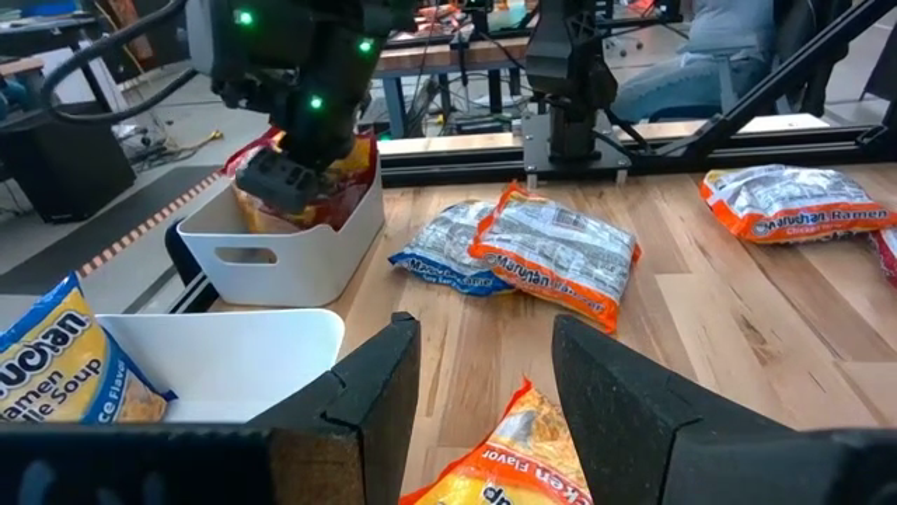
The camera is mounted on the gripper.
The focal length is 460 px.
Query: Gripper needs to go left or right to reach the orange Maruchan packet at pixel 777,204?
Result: Measured against the claw, the orange Maruchan packet at pixel 777,204 lies right.
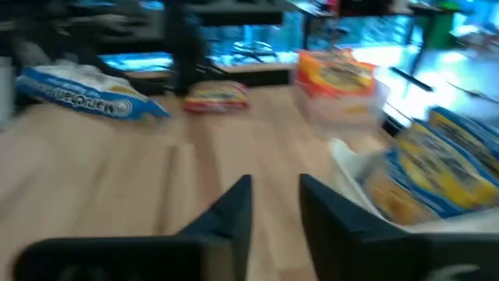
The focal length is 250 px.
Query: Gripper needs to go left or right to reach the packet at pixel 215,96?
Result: Measured against the claw, the packet at pixel 215,96 lies left.
